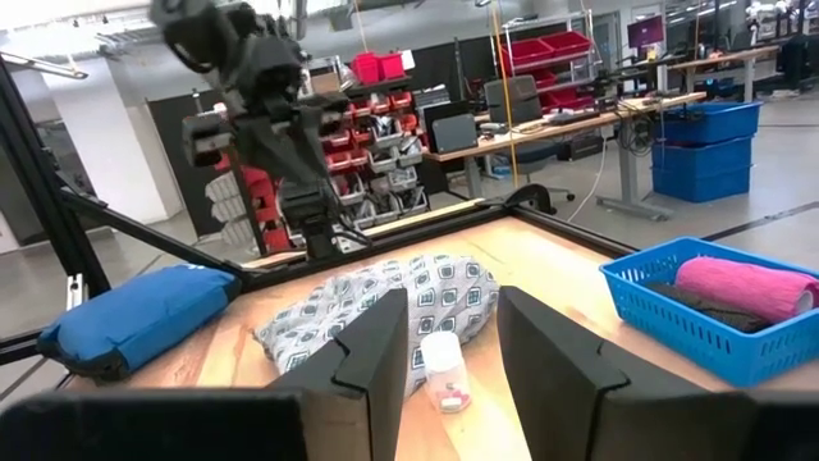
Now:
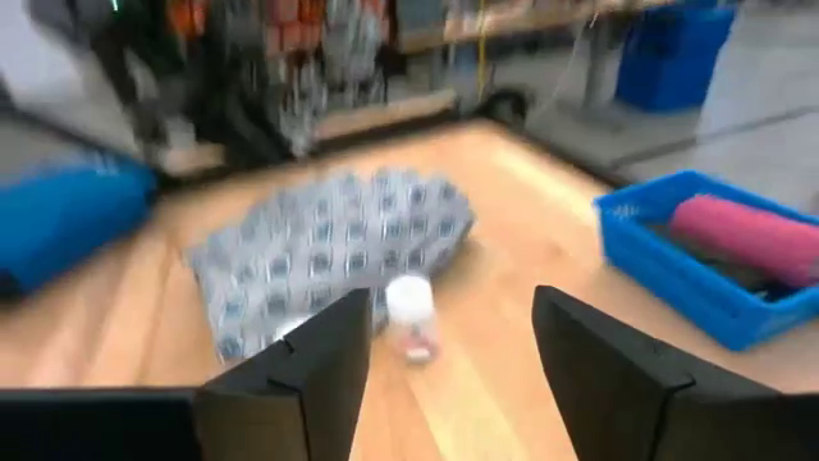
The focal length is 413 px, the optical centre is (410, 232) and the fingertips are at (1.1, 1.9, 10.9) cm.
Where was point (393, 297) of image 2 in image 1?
[428, 353]
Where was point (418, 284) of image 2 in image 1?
[449, 337]
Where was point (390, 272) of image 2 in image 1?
[426, 333]
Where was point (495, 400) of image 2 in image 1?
[519, 436]
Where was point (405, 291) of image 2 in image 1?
[437, 345]
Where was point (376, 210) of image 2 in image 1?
[413, 284]
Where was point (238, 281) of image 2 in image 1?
[301, 341]
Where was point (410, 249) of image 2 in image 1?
[442, 314]
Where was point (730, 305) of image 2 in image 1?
[721, 341]
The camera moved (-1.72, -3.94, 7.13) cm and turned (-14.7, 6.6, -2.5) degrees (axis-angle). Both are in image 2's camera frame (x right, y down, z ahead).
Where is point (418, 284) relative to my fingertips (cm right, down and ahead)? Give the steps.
In image 1: (449, 337)
Lens distortion: small
Without the rotation = (449, 337) rotated by (14.7, -6.6, 2.5) degrees = (398, 229)
Parallax in y = 229 - 284 = -55 px
Pixels from centre = 229 - 232 = -3 px
Depth = (focal length * move down - pixels from centre * move ahead) / parallax = (413 * (-3.94) - (-3) * 7.13) / (-55) = (-1627.22 - (-21.39)) / (-55) = -1605.83 / (-55) = 29.2 cm
Right of the camera = (x - centre x) * depth / focal length = (418 - 410) * 29.2 / 413 = 0.6 cm
Down from the camera = (y - centre y) * depth / focal length = (284 - 232) * 29.2 / 413 = 3.7 cm
Offset = (right, down, depth) - fingertips = (0.6, 3.7, 29.2) - (1.1, 1.9, 10.9) = (-0.5, 1.8, 18.3) cm
Would closing now pinch that exact spot? no
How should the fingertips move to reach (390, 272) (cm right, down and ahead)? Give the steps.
In image 1: (426, 333)
Lens distortion: small
Without the rotation = (426, 333) rotated by (14.7, -6.6, 2.5) degrees = (376, 225)
Parallax in y = 225 - 272 = -47 px
Pixels from centre = 225 - 232 = -7 px
Depth = (focal length * move down - pixels from centre * move ahead) / parallax = (413 * (-3.94) - (-7) * 7.13) / (-47) = (-1627.22 - (-49.91)) / (-47) = -1577.31 / (-47) = 33.6 cm
Right of the camera = (x - centre x) * depth / focal length = (390 - 410) * 33.6 / 413 = -1.6 cm
Down from the camera = (y - centre y) * depth / focal length = (272 - 232) * 33.6 / 413 = 3.3 cm
Offset = (right, down, depth) - fingertips = (-1.6, 3.3, 33.6) - (1.1, 1.9, 10.9) = (-2.7, 1.4, 22.7) cm
Would closing now pinch that exact spot? no
